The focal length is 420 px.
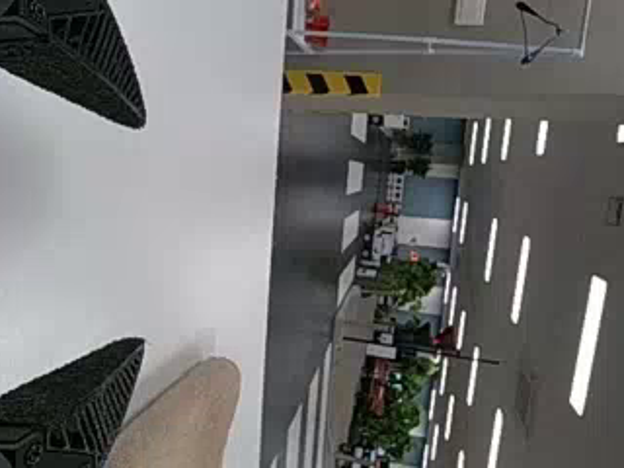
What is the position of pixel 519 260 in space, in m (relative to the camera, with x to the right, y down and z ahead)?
(3.062, 0.389, 6.206)

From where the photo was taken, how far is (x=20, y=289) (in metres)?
0.22

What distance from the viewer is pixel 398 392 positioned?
11.51m

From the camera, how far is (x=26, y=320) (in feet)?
0.74

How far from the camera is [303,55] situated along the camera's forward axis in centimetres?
201.6

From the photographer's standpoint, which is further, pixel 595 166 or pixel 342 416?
pixel 342 416

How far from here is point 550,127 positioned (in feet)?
18.10

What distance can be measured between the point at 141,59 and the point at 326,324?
19.795 ft

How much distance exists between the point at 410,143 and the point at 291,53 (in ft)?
38.58

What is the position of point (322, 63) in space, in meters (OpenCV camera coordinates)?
(0.051, -0.818, 2.016)

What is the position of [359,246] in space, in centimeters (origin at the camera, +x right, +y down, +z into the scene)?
(99.1, 26.4, 880.0)

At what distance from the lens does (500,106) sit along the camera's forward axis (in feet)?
7.00

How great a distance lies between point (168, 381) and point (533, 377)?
5.79 m

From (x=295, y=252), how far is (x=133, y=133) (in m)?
3.93

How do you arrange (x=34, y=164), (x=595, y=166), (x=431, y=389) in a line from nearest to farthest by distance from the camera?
(x=34, y=164) < (x=595, y=166) < (x=431, y=389)

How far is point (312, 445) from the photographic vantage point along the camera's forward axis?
5.91 m

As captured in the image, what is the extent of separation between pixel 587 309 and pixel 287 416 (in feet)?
10.13

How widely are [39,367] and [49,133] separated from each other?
132 millimetres

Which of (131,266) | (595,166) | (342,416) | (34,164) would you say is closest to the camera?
(34,164)

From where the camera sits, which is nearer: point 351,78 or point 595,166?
point 351,78

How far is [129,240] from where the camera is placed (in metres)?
0.30

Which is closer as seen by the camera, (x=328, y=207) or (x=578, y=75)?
(x=578, y=75)

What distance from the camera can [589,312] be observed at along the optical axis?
12.219 feet
